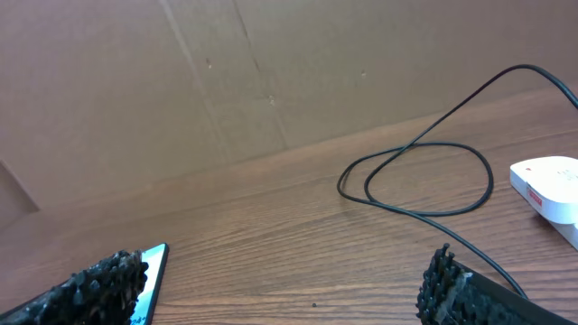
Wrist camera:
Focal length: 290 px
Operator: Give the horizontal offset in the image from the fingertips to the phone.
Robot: left 20.3 centimetres
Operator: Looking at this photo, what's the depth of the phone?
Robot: 44.8 centimetres
